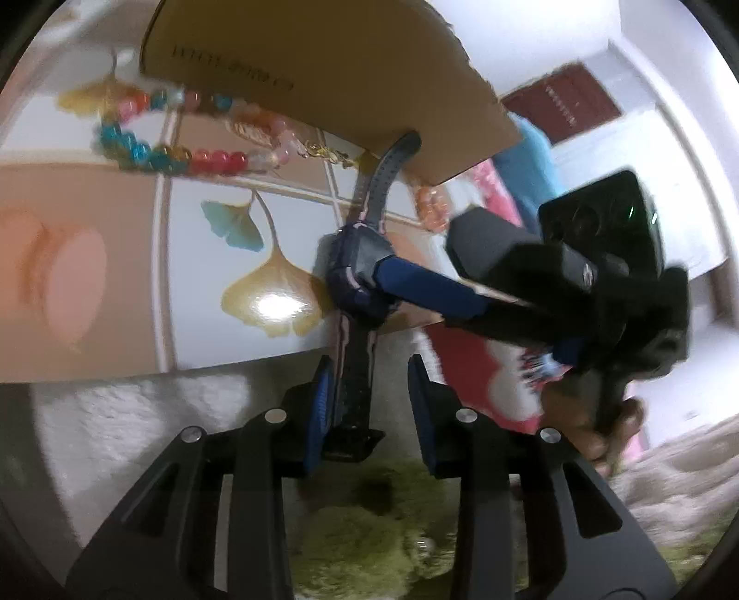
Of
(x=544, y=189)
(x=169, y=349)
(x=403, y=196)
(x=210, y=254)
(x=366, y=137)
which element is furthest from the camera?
(x=544, y=189)

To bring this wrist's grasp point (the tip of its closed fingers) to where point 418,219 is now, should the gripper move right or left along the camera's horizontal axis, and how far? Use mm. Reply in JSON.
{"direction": "right", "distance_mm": 46}

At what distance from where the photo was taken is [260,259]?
0.422ft

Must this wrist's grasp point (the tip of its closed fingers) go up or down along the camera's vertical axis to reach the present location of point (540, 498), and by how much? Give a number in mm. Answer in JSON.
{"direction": "down", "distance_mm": 22}

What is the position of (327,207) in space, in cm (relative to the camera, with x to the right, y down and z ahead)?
(-2.9, -5.7, 17.7)

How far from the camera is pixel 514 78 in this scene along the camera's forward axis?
1.917 meters

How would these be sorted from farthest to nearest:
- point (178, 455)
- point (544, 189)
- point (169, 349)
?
point (544, 189) > point (169, 349) > point (178, 455)

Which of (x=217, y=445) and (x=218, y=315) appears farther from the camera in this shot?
(x=218, y=315)

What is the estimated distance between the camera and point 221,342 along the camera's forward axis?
0.333 ft

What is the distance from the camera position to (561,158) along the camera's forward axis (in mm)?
2242

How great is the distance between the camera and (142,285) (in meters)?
0.081

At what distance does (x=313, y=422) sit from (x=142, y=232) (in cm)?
10.0

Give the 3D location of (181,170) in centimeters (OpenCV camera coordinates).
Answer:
(-9.3, -6.1, 10.6)

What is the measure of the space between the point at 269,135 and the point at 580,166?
3.225m

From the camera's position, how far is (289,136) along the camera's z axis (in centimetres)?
16.6

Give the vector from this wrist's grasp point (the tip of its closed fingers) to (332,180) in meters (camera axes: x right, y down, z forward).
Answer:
(-0.028, -0.117, 0.060)

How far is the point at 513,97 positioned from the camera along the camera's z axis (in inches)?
87.11

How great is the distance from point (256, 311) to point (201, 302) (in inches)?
1.01

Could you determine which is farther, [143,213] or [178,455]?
[143,213]

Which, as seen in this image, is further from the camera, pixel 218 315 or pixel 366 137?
pixel 366 137

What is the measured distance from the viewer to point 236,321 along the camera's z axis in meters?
0.110

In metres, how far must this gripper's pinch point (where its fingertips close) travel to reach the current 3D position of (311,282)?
0.055

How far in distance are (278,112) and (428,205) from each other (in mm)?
186

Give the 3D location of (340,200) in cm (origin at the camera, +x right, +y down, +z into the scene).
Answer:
(-2.2, -6.6, 18.9)

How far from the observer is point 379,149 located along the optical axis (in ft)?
0.803

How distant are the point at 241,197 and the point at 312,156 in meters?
0.077

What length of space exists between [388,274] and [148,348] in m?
0.115
